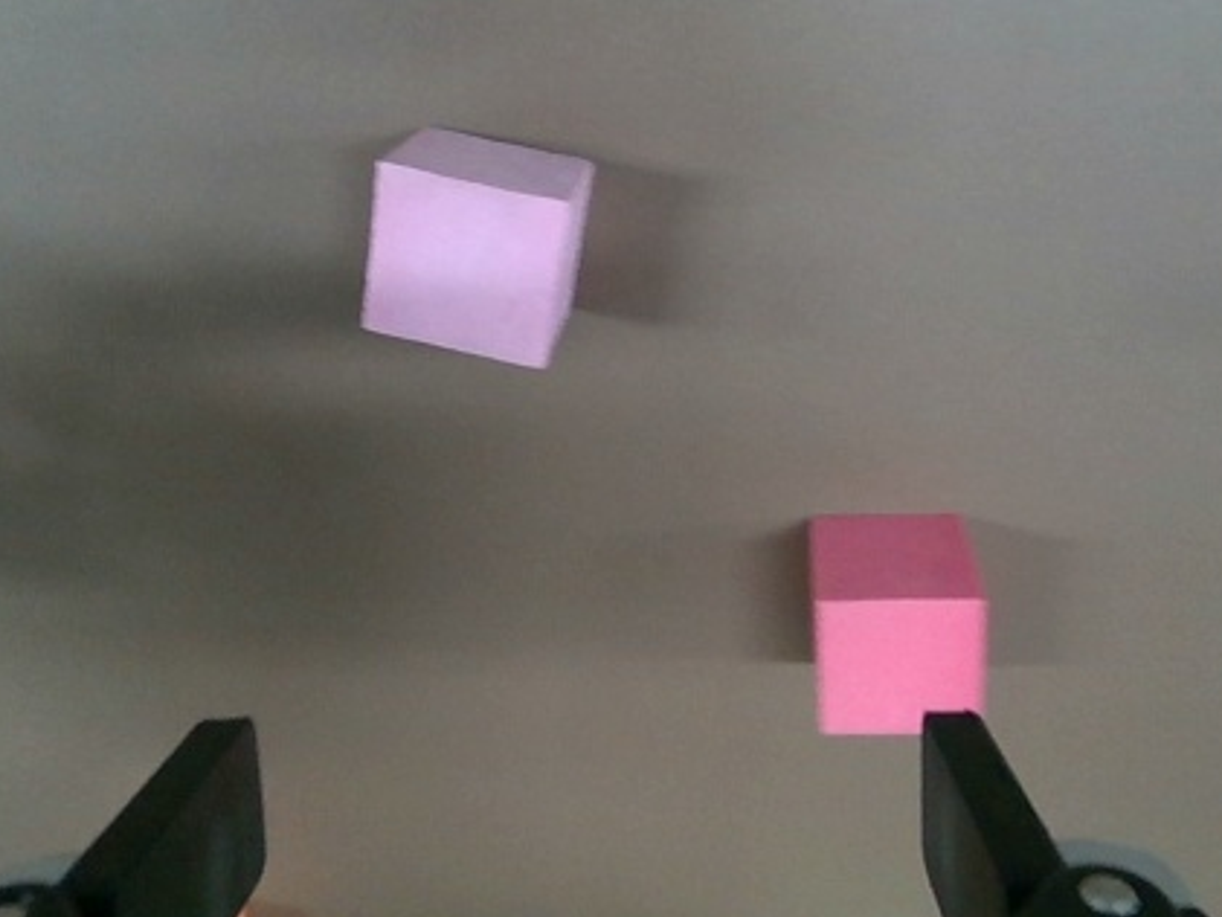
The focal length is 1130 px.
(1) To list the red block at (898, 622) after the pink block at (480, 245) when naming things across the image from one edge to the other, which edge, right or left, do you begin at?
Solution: Left
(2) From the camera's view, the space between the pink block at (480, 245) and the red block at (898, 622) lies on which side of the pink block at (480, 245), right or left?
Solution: Right
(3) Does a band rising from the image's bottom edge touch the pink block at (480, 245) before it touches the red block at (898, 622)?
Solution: No
